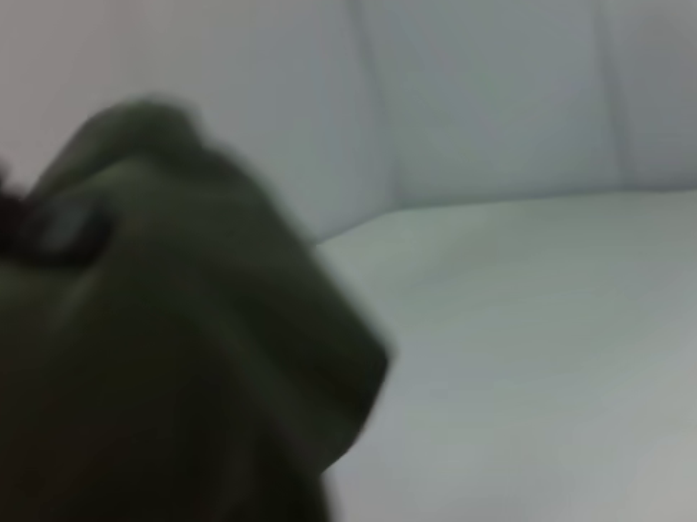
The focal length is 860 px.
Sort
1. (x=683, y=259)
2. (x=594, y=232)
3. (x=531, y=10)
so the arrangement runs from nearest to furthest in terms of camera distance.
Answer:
(x=683, y=259) → (x=594, y=232) → (x=531, y=10)

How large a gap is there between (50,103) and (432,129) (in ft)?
1.73

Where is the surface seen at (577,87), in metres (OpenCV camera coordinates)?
(0.282, -0.213, 1.053)

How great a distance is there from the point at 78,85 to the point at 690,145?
2.269 ft

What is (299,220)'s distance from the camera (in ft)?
3.94

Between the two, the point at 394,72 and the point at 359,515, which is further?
the point at 394,72

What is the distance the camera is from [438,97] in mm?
1211

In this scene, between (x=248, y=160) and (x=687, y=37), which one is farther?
(x=248, y=160)

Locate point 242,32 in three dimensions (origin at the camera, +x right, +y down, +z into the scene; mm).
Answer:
(-137, -297, 1132)

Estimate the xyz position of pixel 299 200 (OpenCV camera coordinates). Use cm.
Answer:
(-6.7, -8.3, 120.2)

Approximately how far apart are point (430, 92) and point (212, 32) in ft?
1.02

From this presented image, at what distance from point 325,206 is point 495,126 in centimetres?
26.5

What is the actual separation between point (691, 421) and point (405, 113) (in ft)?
2.80

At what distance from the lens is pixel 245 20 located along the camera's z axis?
3.721 ft

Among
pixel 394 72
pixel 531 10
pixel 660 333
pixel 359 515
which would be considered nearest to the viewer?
pixel 359 515

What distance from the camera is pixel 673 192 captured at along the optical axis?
1003 millimetres

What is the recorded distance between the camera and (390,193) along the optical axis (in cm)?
132.4

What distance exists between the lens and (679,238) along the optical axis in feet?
2.70

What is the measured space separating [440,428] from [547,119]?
25.78 inches

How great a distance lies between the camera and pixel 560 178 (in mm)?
1117

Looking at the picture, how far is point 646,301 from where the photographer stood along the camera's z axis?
0.68m

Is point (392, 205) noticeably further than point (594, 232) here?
Yes

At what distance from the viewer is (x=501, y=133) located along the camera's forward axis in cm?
115.7
